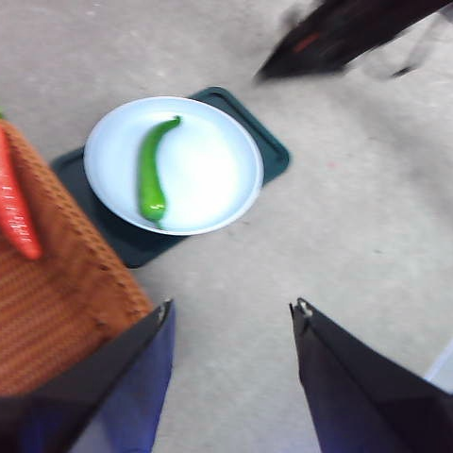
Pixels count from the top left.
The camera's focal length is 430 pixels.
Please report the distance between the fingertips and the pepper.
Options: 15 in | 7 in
15 in
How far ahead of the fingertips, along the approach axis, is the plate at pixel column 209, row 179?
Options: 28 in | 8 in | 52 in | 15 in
15 in
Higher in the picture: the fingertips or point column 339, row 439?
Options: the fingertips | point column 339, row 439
the fingertips
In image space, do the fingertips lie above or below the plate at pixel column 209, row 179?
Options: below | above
below
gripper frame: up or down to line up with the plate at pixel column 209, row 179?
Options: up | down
down
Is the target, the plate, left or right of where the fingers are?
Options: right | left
left
